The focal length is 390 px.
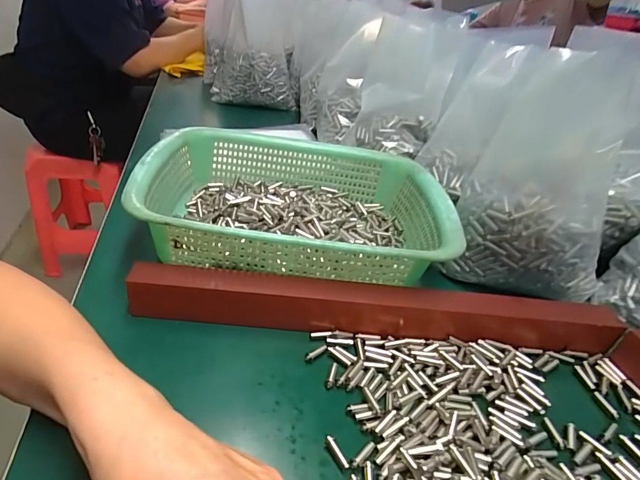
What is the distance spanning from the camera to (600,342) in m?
0.352

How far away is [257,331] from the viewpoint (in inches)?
12.67

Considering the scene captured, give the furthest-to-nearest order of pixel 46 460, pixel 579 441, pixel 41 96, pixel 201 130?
pixel 41 96, pixel 201 130, pixel 579 441, pixel 46 460

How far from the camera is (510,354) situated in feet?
1.095

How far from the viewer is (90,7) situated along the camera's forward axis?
907 millimetres

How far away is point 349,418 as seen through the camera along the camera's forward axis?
0.872ft

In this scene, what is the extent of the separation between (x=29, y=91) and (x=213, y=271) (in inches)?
45.58

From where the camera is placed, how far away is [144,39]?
3.176 ft

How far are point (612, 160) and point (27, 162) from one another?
4.862 ft

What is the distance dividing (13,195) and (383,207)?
1.375 meters

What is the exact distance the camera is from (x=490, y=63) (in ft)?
1.510

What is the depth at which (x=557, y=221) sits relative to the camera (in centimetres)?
36.2

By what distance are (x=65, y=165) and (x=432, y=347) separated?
4.290 ft

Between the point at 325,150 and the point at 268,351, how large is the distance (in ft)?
0.892

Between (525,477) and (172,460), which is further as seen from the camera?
(525,477)

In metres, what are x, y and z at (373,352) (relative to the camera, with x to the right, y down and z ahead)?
(0.041, 0.089, 0.316)

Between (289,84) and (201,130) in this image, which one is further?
(289,84)

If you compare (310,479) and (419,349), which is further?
(419,349)

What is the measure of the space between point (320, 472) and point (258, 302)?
0.409ft

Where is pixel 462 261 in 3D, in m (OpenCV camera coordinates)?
(0.138, 0.021, 0.405)

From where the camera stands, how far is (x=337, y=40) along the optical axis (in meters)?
0.744

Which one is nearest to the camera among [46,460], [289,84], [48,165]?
[46,460]

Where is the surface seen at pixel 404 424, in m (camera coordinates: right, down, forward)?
(0.054, 0.120, 0.262)
